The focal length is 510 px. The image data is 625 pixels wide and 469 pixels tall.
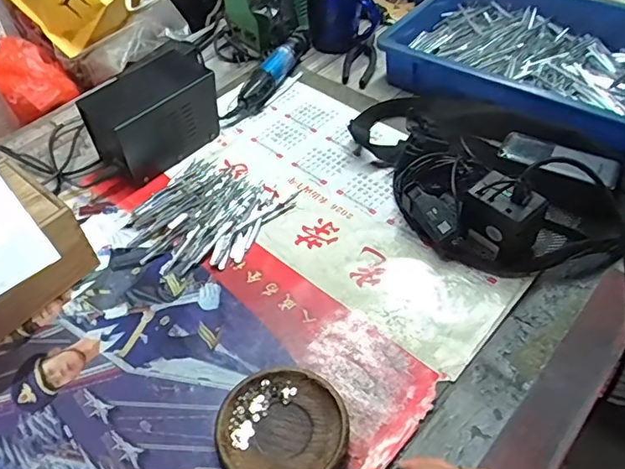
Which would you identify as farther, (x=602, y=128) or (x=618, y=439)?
(x=618, y=439)

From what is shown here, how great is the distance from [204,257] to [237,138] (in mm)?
221

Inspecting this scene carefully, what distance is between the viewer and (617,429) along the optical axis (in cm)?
101.0

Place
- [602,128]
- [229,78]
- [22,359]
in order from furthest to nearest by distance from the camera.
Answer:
[229,78], [602,128], [22,359]

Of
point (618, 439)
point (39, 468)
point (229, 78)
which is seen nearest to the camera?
point (39, 468)

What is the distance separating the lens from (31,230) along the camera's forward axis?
50.3cm

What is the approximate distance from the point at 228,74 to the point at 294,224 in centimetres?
34.3

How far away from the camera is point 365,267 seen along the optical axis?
586 millimetres

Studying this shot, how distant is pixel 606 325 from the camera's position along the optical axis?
0.532 metres

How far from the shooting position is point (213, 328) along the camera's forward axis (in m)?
0.544

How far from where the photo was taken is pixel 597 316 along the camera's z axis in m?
0.538

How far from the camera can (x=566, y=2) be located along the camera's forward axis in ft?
2.788

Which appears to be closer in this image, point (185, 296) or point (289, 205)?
point (185, 296)

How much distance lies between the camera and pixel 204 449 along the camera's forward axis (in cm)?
45.8

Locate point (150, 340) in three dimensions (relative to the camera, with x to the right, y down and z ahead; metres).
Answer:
(-0.171, 0.111, 0.535)

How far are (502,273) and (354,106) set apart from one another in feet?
1.138

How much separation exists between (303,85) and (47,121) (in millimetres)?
393

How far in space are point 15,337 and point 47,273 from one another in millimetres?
80

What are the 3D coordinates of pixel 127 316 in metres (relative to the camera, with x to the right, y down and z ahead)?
(-0.204, 0.090, 0.556)

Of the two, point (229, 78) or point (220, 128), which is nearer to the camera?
point (220, 128)

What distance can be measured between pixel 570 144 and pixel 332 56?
1.259ft

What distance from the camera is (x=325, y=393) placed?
47.6cm

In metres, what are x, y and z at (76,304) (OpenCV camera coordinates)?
(-0.264, 0.078, 0.564)
